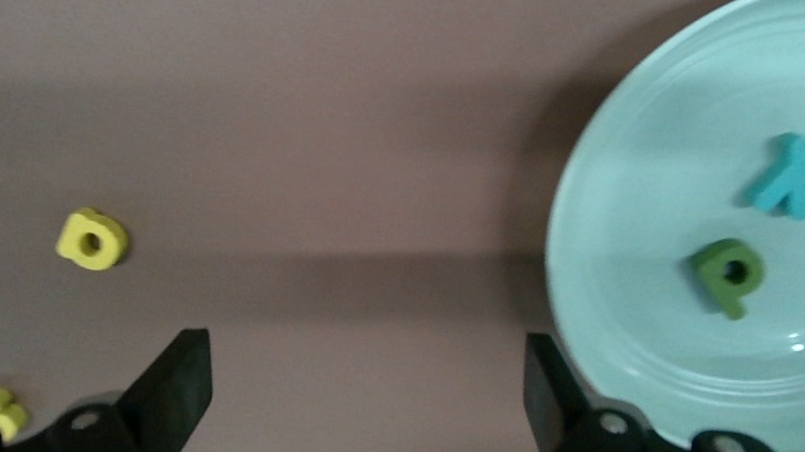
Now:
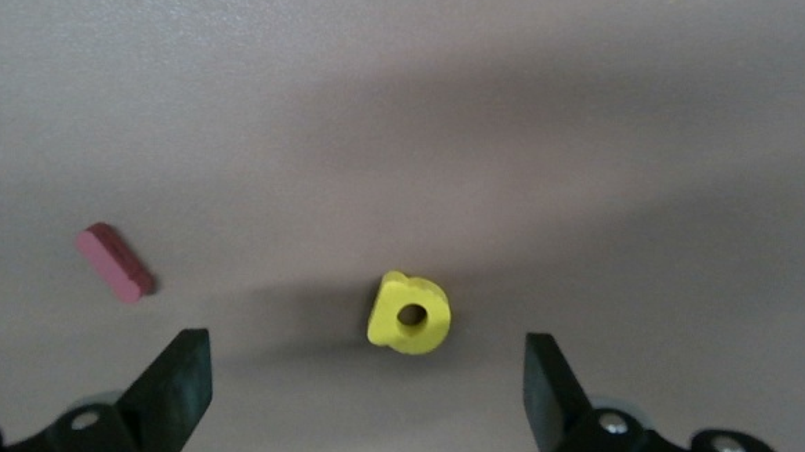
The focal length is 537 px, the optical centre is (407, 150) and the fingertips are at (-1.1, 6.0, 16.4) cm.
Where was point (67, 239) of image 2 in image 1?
out of view
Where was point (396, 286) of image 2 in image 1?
[80, 218]
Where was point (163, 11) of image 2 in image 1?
out of view
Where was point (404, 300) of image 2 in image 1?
[84, 229]
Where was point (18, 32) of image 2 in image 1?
out of view
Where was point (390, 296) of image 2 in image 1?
[75, 225]
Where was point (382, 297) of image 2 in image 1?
[68, 225]
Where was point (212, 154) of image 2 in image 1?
out of view
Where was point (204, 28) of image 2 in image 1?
out of view
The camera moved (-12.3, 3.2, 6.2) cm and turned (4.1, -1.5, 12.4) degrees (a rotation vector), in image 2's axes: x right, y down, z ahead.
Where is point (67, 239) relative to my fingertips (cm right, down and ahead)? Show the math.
Same point in image 1: out of view, so can't triangulate
Depth by eye ≈ 17.8 cm
Right of the camera = (x - centre x) · depth / focal length = (67 - 407) · 17.8 / 537 = -11.3 cm
Down from the camera = (y - centre y) · depth / focal length = (239 - 150) · 17.8 / 537 = 3.0 cm
From the fingertips = (right, down, depth) - fingertips = (-11.3, 3.0, 17.8) - (-1.1, 6.0, 16.4) = (-10.2, -3.0, 1.4) cm
Between the fingers? no
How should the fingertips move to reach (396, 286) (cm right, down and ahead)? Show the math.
Same point in image 1: (80, 218)
Lens distortion: small
With the camera's turn undone = (80, 218) rotated by (-4.1, 1.5, -12.4) degrees = (120, 323)
Parallax in x = 120 - 396 = -276 px
Pixels from centre = 120 - 407 = -287 px
Depth = (focal length · move right - pixels from centre · move ahead) / parallax = (537 · (-12.3) - (-287) · 6.2) / (-276) = (-6605.1 - (-1779.4)) / (-276) = -4825.7 / (-276) = 17.5 cm
Right of the camera = (x - centre x) · depth / focal length = (396 - 407) · 17.5 / 537 = -0.4 cm
Down from the camera = (y - centre y) · depth / focal length = (286 - 150) · 17.5 / 537 = 4.4 cm
From the fingertips = (right, down, depth) - fingertips = (-0.4, 4.4, 17.5) - (-1.1, 6.0, 16.4) = (0.7, -1.6, 1.1) cm
Between the fingers? maybe
